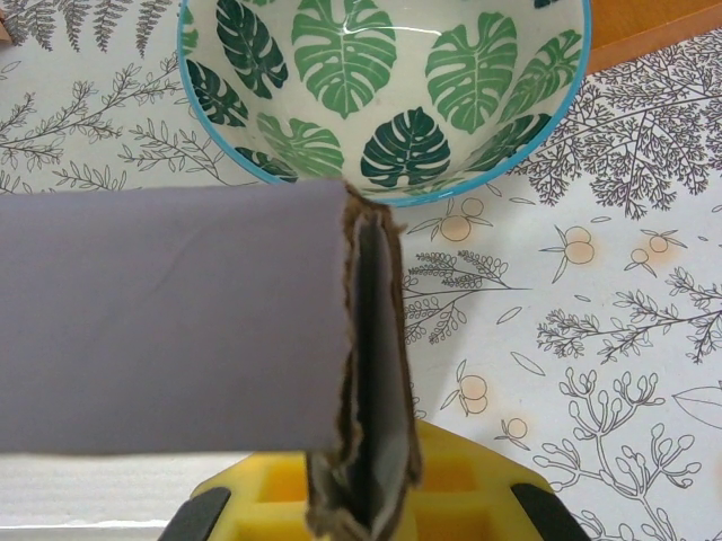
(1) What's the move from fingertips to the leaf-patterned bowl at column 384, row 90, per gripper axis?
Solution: 8 millimeters to the right, 63 millimeters up, 119 millimeters forward
